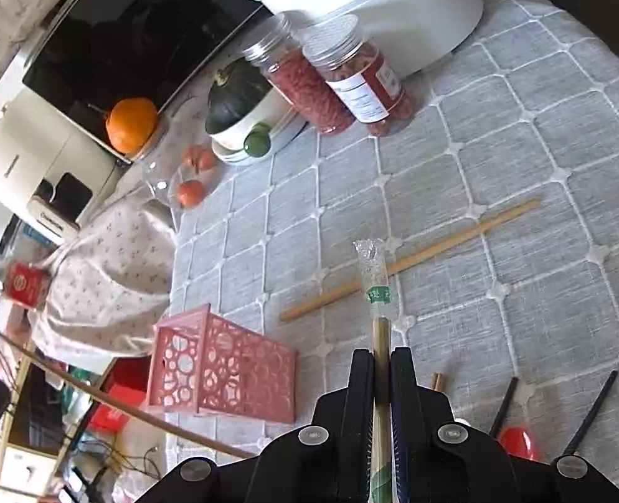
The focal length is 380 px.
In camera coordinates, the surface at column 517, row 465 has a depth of 6.6 cm.
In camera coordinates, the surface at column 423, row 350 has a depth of 24.7 cm.
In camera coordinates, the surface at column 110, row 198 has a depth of 64.7 cm.
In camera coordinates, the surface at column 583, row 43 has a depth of 25.2 cm.
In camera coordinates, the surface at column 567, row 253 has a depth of 20.5 cm.
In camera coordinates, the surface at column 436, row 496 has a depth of 6.4 cm.
